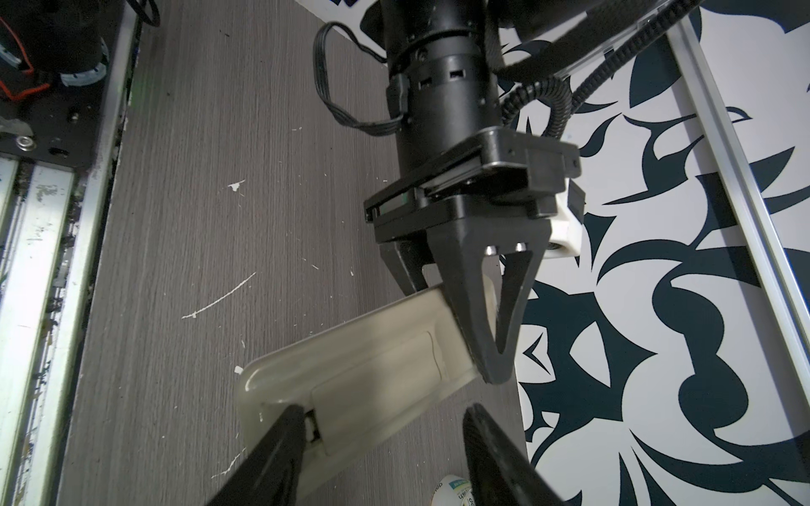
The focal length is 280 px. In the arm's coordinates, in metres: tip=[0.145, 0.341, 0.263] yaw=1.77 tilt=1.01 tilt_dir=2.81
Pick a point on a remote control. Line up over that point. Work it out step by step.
Remote control: pixel (364, 372)
Spot straight below the gripper: (357, 413)
Offset right in the image ~ 0.002 m
Offset up in the image ~ 0.013 m
Image right, in the arm's axes = (cos(yaw), sin(yaw)) = (cos(1.77), sin(1.77)) = (-0.198, 0.980)
Image up, in the arm's axes = (-sin(yaw), cos(yaw)) = (-0.980, -0.198)
Move = offset right * image right + offset up * image up = 0.002 * (-0.198, 0.980) + 0.013 * (-0.980, -0.198) = (-0.013, -0.001) m
New position = tip + move = (0.145, 0.341) + (-0.013, -0.001) = (0.132, 0.340) m
Distance to move = sqrt((-0.013)**2 + (-0.001)**2) = 0.013 m
Already lined up (within 0.02 m)? 0.013 < 0.02, so yes
